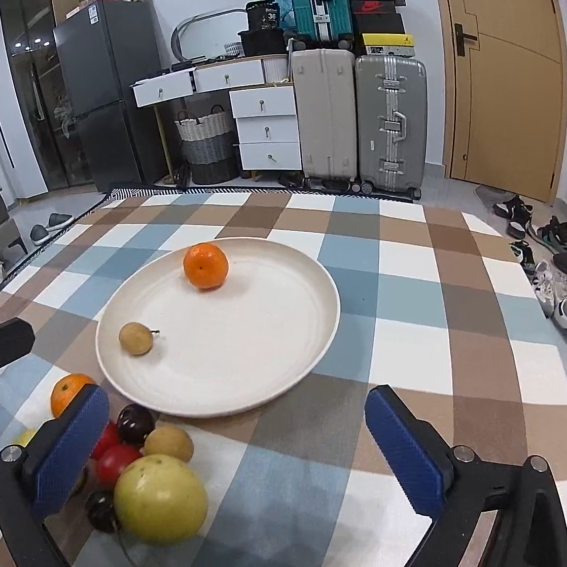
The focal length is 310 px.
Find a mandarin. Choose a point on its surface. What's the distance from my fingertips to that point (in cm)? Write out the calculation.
Where the fingertips would meet: pixel (240, 387), depth ≈ 12.9 cm
Mandarin: pixel (205, 266), depth ≈ 33.0 cm
Ahead = object depth - fingertip depth = 33.0 - 12.9 = 20.1 cm
Right of the fingertips ≈ -3.5 cm
Down from the fingertips ≈ -7.5 cm
Straight-line distance = √(ahead² + right² + down²) = √(20.1² + (-3.5)² + (-7.5)²) = 21.7 cm
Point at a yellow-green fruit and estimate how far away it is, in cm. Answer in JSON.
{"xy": [161, 499], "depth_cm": 13.8}
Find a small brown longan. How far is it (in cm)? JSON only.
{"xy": [135, 339], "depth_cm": 27.2}
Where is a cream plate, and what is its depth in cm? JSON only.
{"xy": [273, 366], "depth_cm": 25.7}
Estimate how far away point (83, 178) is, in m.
2.692
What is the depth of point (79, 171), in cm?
265.2
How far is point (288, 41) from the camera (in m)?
1.299
